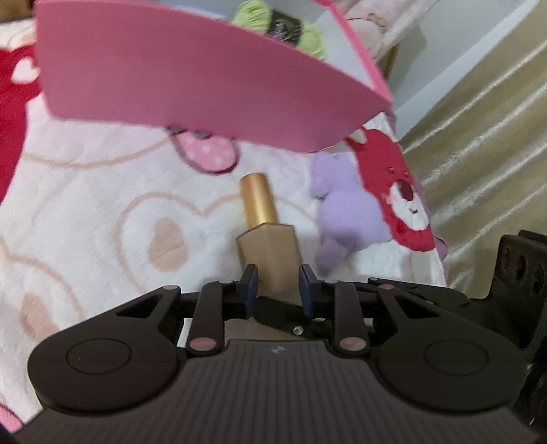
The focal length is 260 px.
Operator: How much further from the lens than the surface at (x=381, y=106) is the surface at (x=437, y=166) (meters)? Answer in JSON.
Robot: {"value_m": 0.412}
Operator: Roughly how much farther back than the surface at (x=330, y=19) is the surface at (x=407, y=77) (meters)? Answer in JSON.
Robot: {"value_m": 0.415}
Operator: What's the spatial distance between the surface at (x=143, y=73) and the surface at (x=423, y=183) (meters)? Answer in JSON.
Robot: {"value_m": 0.745}
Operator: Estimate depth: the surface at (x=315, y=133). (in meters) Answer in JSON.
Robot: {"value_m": 0.239}
